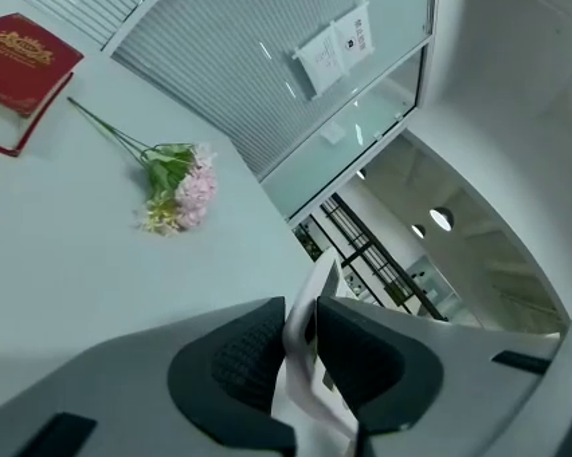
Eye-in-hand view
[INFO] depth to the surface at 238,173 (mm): 682
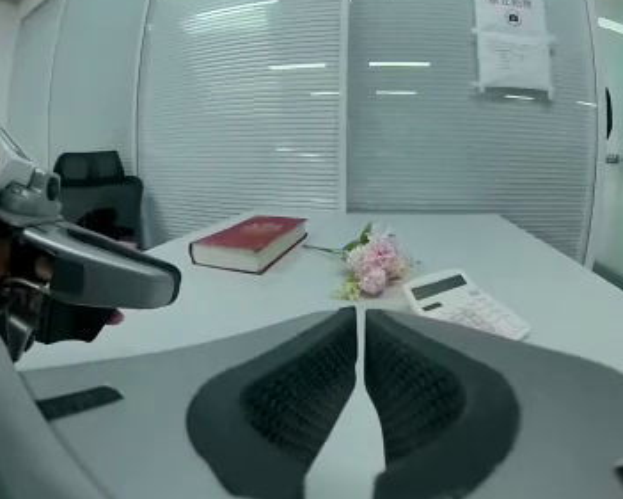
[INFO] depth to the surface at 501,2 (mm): 618
